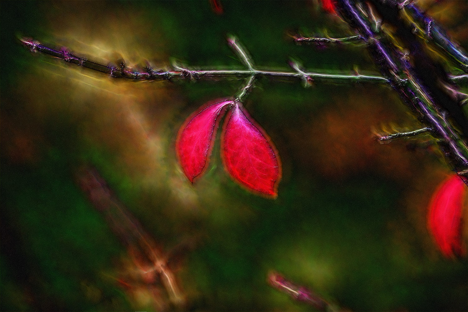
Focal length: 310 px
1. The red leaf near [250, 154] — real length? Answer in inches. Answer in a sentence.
In real life, the red leaf near [250, 154] is about 1.3 inches long.
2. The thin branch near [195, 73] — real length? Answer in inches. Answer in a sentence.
In real life, the thin branch near [195, 73] is about 6.2 inches long.
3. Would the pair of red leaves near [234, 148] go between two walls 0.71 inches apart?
Nope
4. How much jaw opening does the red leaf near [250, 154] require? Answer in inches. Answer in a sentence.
To fit around the red leaf near [250, 154], the fingers should spread 0.7 inches.
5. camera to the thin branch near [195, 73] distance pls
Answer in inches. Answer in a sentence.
The picture puts the thin branch near [195, 73] at a depth of 5.1 inches.
